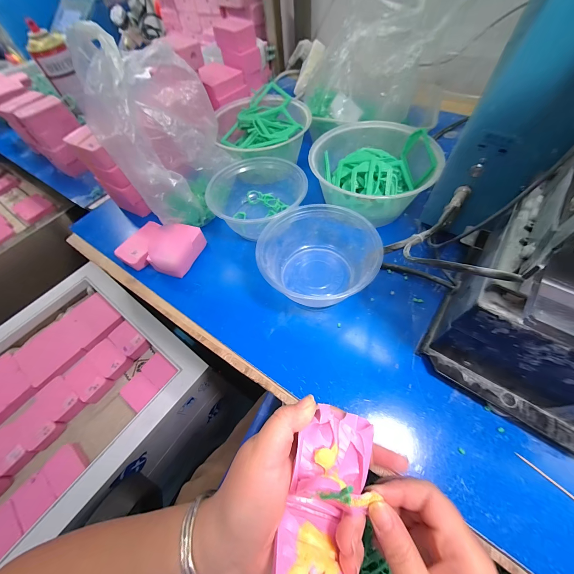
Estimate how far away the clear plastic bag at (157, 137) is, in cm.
31.2
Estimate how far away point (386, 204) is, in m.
0.326
